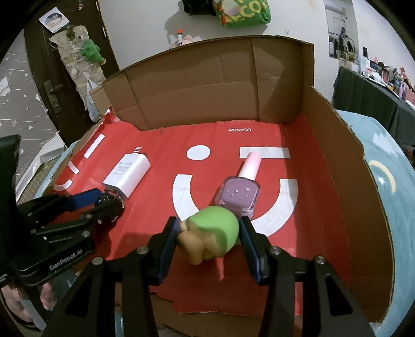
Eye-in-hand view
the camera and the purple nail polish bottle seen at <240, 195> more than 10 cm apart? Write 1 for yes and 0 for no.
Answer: 1
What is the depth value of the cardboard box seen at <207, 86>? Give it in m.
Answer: 0.207 m
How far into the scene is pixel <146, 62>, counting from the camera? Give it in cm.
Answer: 18.6 cm
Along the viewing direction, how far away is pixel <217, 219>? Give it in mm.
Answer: 98 mm
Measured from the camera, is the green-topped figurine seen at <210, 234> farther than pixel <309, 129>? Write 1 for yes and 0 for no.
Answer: 0
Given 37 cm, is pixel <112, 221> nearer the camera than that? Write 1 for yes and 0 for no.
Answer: 1
